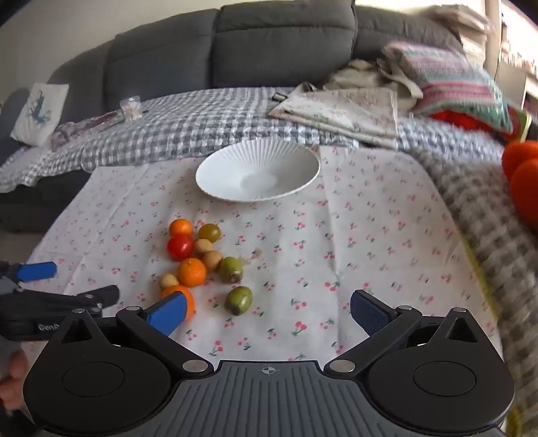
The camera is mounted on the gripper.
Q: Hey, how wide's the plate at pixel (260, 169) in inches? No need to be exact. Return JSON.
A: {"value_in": 9}
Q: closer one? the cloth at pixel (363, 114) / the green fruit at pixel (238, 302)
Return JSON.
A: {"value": "green fruit"}
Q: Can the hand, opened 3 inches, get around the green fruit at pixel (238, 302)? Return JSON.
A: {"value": true}
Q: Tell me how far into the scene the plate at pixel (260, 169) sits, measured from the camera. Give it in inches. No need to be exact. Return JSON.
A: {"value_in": 19}
